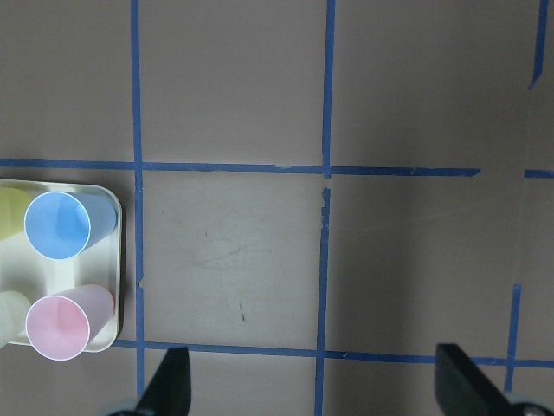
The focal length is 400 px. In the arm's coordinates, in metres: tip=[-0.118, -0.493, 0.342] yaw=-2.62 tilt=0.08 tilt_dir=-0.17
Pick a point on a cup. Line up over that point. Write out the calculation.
Cup: pixel (66, 223)
Where the gripper would land: (308, 236)
Offset right in the picture ≈ -0.300 m
Offset up in the picture ≈ 0.024 m
Picture right, in the arm's axes = (cos(yaw), sin(yaw)) = (cos(-2.62), sin(-2.62)) = (-0.867, -0.498)
Picture up, in the arm's axes = (-sin(yaw), cos(yaw)) = (0.498, -0.867)
Move = offset right × picture right + offset up × picture up = -0.300 × (-0.867, -0.498) + 0.024 × (0.498, -0.867) = (0.272, 0.129) m
Target = tip + move = (-0.118, -0.493) + (0.272, 0.129) = (0.154, -0.364) m
Length of the move = √(0.272² + 0.129²) = 0.301 m
Lined up before the move (within 0.02 m)? 0.301 ≥ 0.02, so no
